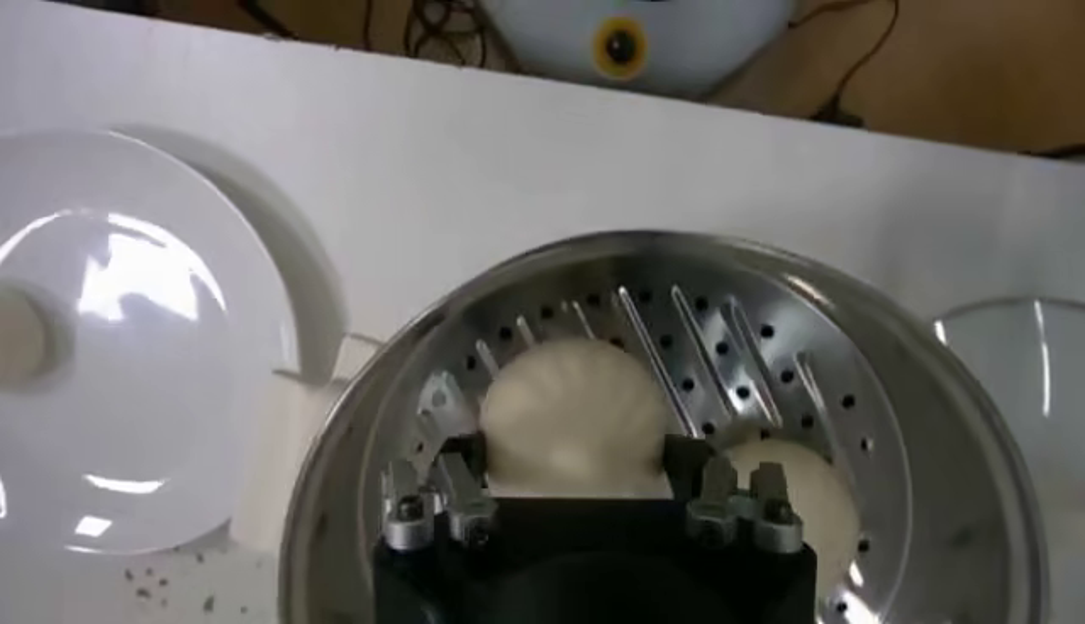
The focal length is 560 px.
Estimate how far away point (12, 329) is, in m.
0.411
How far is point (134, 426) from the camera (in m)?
0.437
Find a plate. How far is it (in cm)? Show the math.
Location: (133, 255)
Edge pixels: (148, 146), (148, 550)
Size in the image = 550 − 146 = 404 px
Physical size ≈ 30.8 cm
Depth = focal length × physical size ÷ size in the image = 560 × 30.8 ÷ 404 = 42.7 cm
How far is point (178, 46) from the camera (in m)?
0.399
